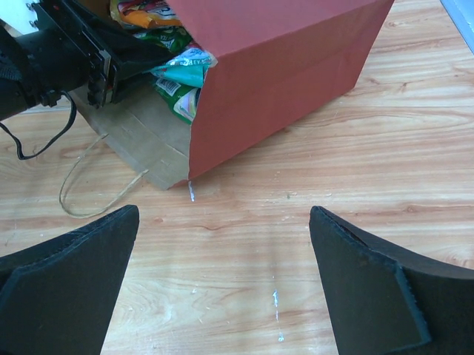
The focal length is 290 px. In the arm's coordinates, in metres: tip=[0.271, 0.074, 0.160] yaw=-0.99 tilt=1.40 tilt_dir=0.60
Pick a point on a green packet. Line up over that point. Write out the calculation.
Green packet: at (181, 97)
Where the gripper would land: (242, 274)
Error right in the image: about -0.058 m
Error up in the image: about 0.168 m
Image right, in the arm's axes = (cos(yaw), sin(yaw)) = (cos(-0.99), sin(-0.99)) = (0.549, -0.836)
Image up, in the arm's axes = (-sin(yaw), cos(yaw)) = (0.836, 0.549)
Move = error right * image right + error up * image up = -0.058 * (0.549, -0.836) + 0.168 * (0.836, 0.549) = (0.109, 0.141) m
Goal = tip + move = (0.271, 0.074) + (0.109, 0.141) = (0.380, 0.215) m
Length of the move = sqrt(0.109^2 + 0.141^2) = 0.178 m
Lined up before moving (within 0.02 m)? 0.178 >= 0.02, so no
